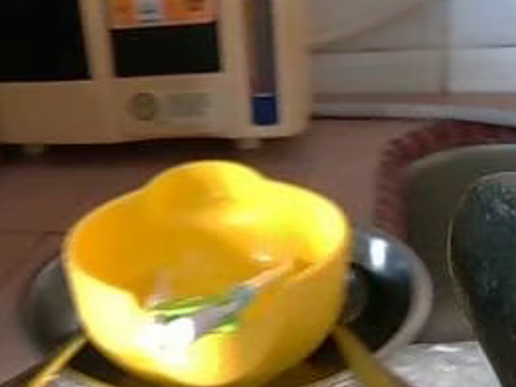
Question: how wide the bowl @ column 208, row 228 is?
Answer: Around 4.3 in.

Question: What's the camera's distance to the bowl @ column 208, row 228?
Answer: Around 14.3 in.

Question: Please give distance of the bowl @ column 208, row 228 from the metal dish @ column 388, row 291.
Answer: Around 3.3 in.

